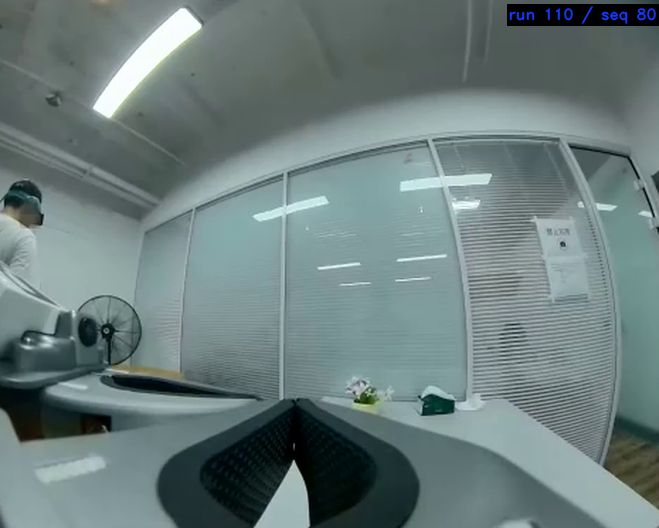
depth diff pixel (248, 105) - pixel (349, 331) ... 0.95 m.
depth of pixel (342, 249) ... 1.35 m.
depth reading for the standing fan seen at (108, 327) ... 1.47 m.
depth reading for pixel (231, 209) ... 1.75 m.
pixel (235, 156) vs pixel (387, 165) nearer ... Pixel (387, 165).
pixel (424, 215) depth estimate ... 1.26 m.
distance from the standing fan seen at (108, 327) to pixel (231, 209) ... 1.84 m.
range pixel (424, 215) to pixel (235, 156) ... 1.81 m.
